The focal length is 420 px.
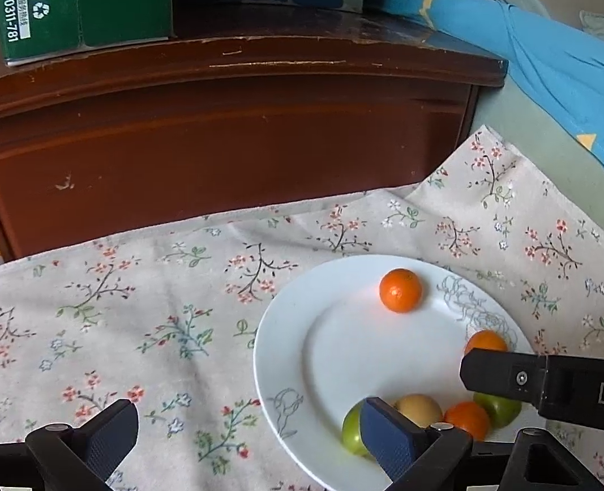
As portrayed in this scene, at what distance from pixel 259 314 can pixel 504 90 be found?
327mm

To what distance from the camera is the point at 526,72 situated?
1.119ft

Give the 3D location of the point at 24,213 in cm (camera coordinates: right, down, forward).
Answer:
(-21.3, -3.2, 27.8)

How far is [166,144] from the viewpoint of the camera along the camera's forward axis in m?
0.30

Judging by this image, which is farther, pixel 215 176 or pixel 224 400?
pixel 215 176

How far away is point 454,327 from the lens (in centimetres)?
30.4

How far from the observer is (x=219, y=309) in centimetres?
29.4

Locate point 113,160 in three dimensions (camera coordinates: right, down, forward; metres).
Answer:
(-0.137, -0.067, 0.289)

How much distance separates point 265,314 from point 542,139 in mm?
300

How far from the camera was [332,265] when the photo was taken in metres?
0.32

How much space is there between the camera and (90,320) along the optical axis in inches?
10.64

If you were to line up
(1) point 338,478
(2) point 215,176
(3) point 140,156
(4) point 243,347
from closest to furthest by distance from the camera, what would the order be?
(1) point 338,478
(4) point 243,347
(3) point 140,156
(2) point 215,176

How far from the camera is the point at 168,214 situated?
34.2cm

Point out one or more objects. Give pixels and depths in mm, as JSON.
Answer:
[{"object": "dark wooden cabinet", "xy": [215, 139], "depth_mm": 316}, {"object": "flowered cloth", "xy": [148, 320], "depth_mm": 278}, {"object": "white plate", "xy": [289, 366], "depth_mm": 251}]

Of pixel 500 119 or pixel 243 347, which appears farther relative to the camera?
pixel 500 119

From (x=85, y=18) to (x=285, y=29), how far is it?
150 millimetres

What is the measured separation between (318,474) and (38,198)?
276 millimetres

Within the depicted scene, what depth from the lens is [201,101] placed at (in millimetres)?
290
